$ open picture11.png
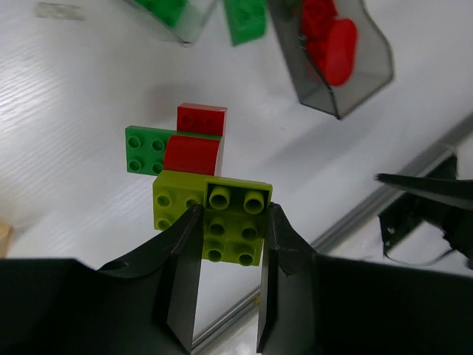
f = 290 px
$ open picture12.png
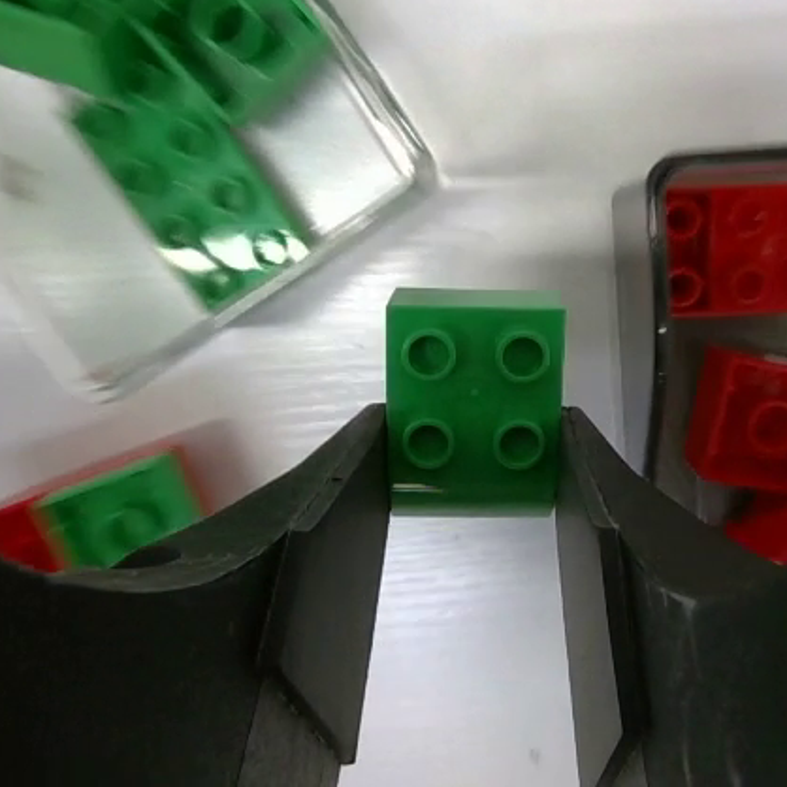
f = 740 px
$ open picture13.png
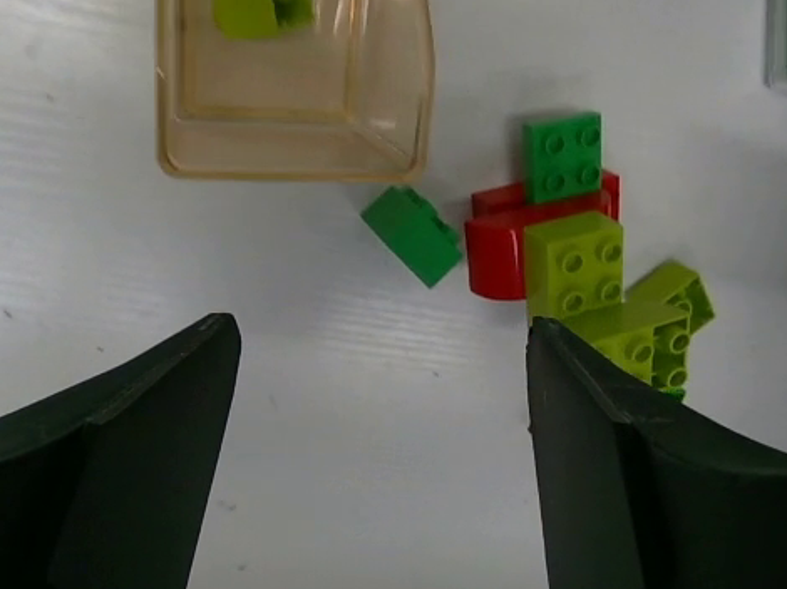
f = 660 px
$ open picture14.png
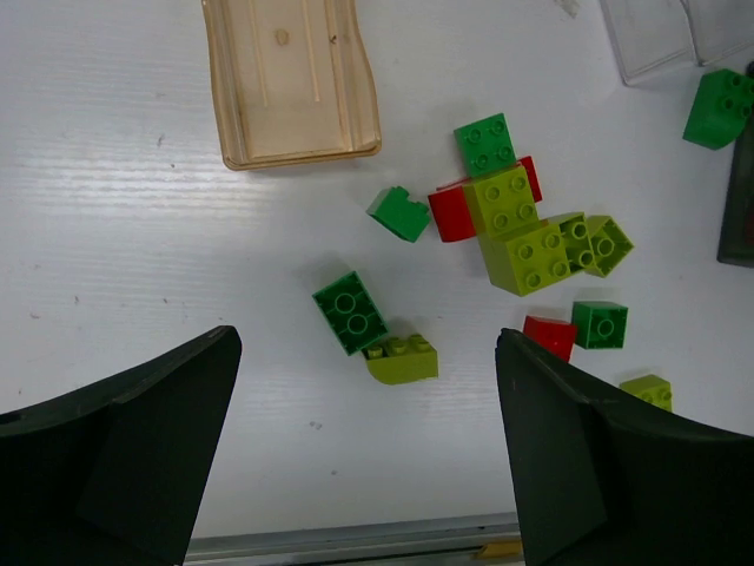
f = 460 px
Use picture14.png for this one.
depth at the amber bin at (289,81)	28.5 cm
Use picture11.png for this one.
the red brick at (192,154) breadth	3.0 cm
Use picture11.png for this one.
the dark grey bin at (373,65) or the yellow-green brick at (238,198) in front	the yellow-green brick
